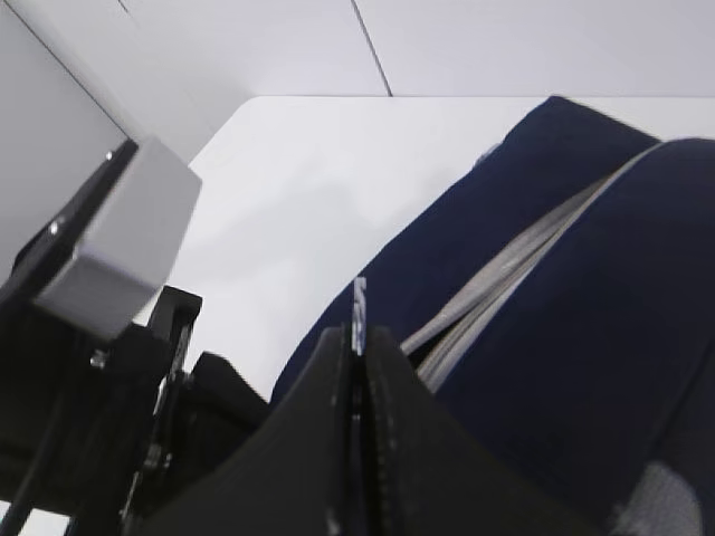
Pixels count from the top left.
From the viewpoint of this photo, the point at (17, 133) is 970 millimeters away.
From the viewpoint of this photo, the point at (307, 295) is 521 millimeters away.
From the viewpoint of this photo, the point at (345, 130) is 683 millimeters away.
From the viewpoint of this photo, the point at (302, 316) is 506 millimeters away.
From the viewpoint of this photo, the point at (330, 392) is 89 millimeters away.
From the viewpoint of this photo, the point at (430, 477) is 67 millimeters away.
